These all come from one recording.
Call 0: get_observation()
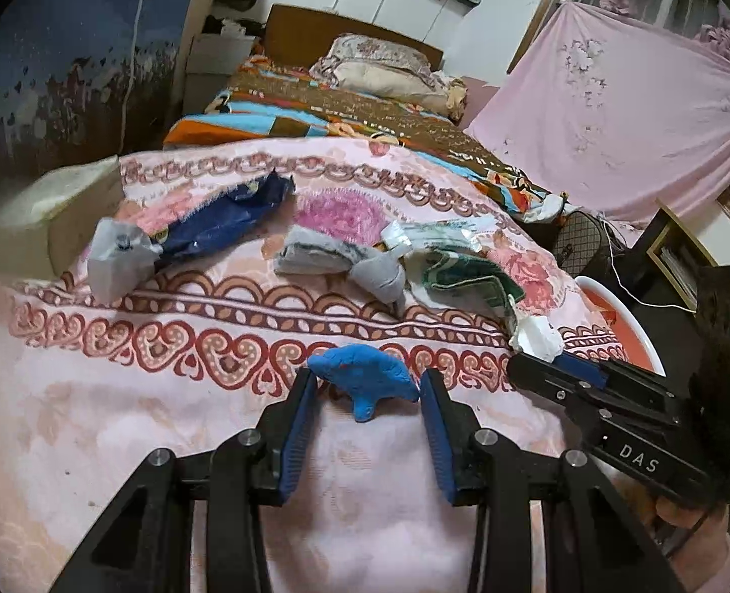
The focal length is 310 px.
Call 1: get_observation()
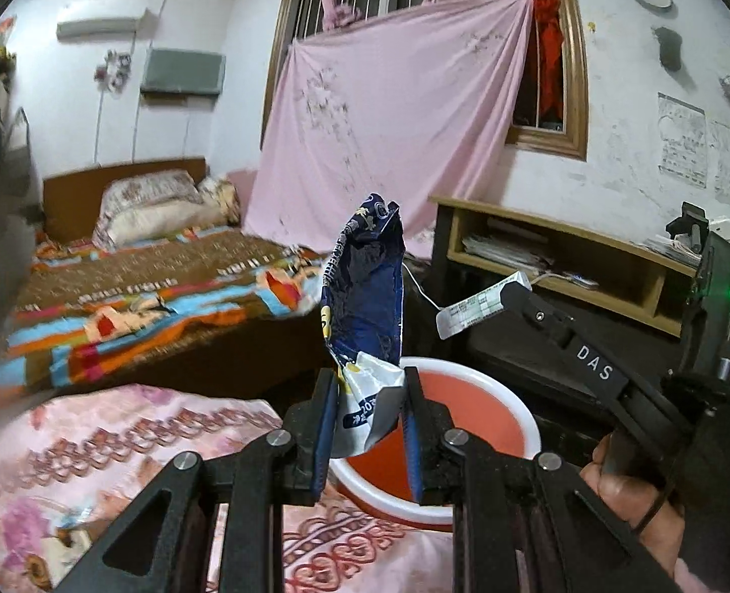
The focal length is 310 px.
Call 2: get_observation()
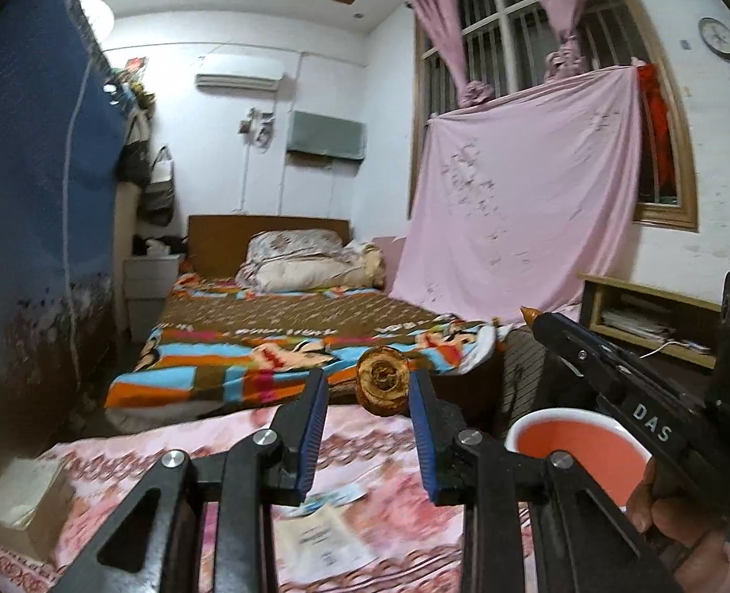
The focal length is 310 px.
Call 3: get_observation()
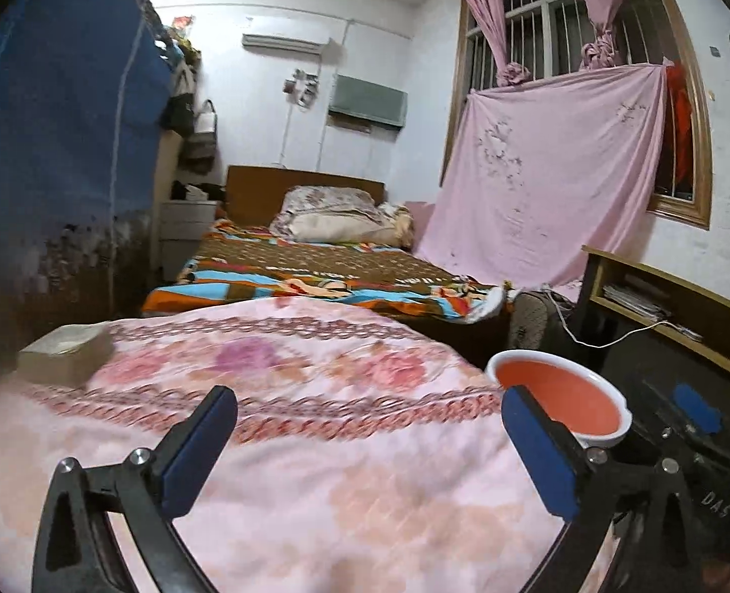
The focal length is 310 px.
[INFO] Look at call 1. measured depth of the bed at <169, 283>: 94.7 centimetres
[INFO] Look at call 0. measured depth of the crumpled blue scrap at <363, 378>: 10.8 centimetres
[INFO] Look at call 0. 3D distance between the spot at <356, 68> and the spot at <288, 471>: 212.6 centimetres
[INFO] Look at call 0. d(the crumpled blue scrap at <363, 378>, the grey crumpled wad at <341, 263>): 6.4 centimetres
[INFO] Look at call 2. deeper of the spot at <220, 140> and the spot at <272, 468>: The spot at <220, 140>
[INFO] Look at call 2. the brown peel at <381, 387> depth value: 12.2 centimetres
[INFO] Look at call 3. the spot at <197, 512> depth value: 13.2 centimetres
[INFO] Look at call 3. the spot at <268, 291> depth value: 76.9 centimetres
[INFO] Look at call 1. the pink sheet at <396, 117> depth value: 113.0 centimetres
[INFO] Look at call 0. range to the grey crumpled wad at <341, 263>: 15.1 centimetres
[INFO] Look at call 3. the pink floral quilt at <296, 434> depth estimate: 21.5 centimetres
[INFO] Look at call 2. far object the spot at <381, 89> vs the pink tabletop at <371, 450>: The spot at <381, 89>
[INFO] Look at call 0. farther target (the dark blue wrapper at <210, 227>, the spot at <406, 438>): The dark blue wrapper at <210, 227>
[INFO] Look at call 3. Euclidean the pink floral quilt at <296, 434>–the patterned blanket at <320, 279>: 98.7 centimetres
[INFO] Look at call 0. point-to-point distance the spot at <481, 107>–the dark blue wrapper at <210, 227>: 221.4 centimetres
